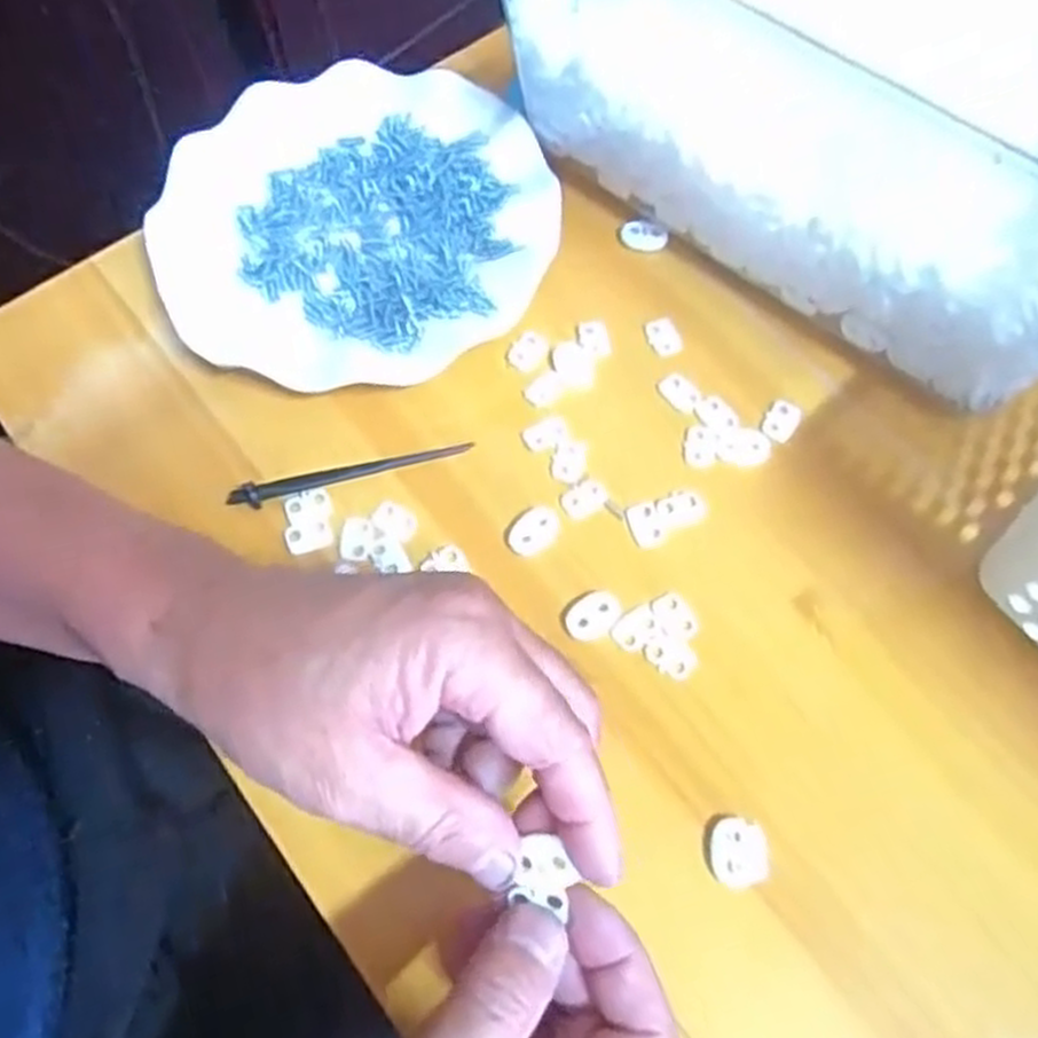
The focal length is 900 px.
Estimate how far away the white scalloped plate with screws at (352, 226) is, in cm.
42.3
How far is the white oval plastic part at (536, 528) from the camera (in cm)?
36.8
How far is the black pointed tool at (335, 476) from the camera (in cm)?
38.0
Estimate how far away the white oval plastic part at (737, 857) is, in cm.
31.8
